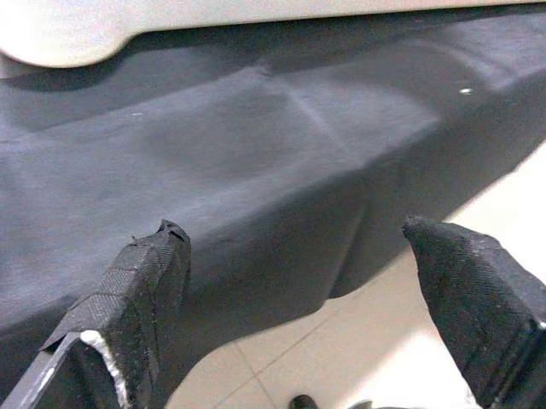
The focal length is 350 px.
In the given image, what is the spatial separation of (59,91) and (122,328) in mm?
124

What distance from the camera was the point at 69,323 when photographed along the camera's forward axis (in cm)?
6.0

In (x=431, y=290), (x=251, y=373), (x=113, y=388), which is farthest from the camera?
(x=251, y=373)

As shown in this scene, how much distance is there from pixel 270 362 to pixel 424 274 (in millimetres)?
731

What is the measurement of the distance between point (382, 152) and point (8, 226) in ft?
0.497

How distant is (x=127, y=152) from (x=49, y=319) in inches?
2.57

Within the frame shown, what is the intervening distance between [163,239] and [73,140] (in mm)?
76

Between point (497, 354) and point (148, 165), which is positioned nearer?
point (497, 354)

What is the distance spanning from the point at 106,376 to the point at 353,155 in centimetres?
13.2

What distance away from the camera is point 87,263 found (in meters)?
0.104

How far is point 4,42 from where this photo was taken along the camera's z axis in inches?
5.54

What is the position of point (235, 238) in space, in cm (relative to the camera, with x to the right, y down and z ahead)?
(-1.6, 1.3, 13.0)

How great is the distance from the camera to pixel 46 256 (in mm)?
103

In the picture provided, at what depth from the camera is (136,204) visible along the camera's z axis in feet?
0.399

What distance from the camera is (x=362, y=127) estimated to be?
0.173 meters

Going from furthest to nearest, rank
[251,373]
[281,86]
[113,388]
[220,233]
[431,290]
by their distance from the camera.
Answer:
[251,373] → [281,86] → [220,233] → [431,290] → [113,388]

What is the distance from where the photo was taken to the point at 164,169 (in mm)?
134

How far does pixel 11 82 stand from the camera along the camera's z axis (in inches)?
5.54

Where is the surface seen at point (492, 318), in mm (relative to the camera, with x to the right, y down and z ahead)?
(42, 22, 67)

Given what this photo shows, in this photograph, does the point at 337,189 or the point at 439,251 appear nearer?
the point at 439,251

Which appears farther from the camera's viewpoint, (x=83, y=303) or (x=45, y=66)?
(x=45, y=66)

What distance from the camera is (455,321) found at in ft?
0.258

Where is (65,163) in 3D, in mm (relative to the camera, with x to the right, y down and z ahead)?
(-77, -15, 125)
